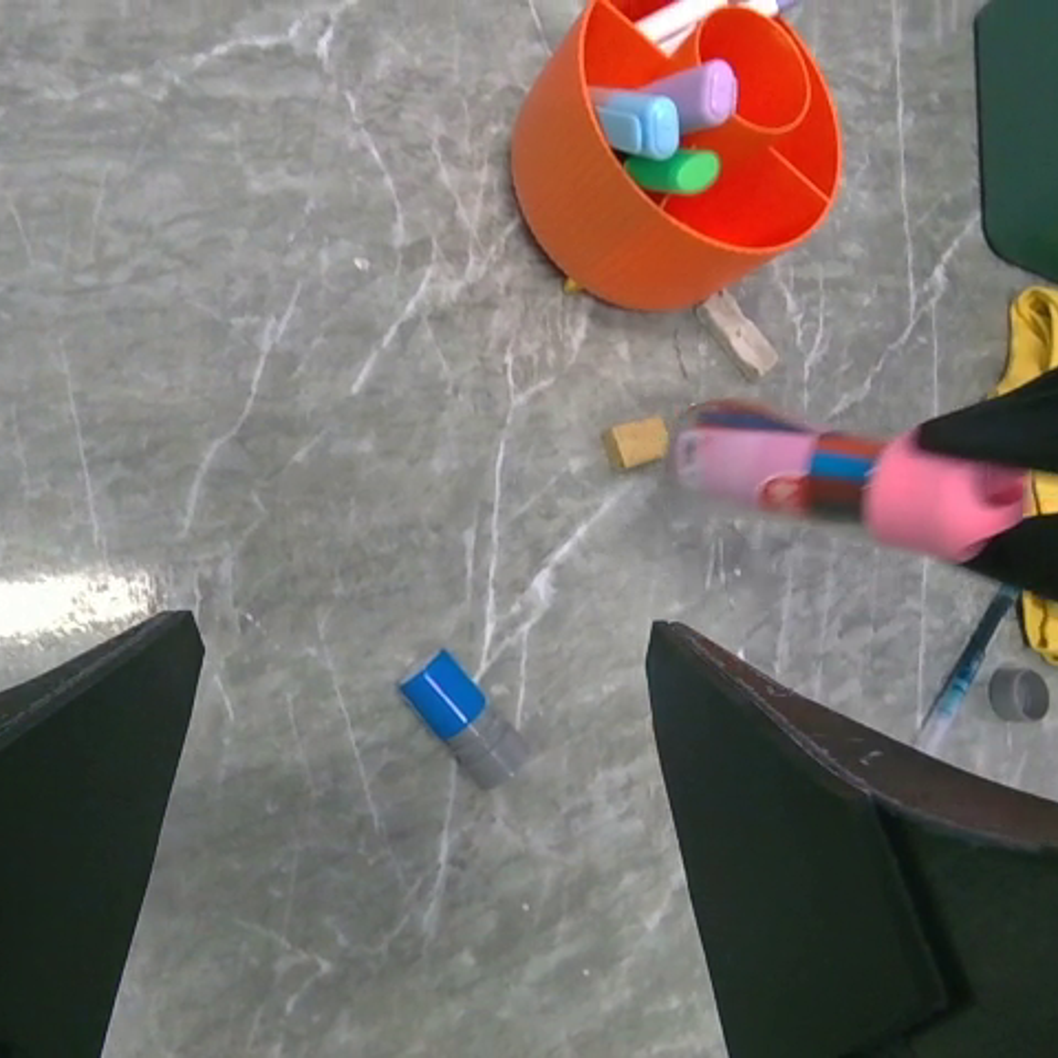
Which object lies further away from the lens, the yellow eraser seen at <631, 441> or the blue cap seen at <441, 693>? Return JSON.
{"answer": "yellow eraser"}
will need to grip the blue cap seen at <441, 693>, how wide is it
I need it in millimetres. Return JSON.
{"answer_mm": 25}
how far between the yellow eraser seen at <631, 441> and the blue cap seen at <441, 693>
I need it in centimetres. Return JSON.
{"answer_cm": 16.9}
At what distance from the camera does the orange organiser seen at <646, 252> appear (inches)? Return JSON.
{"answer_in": 15.7}
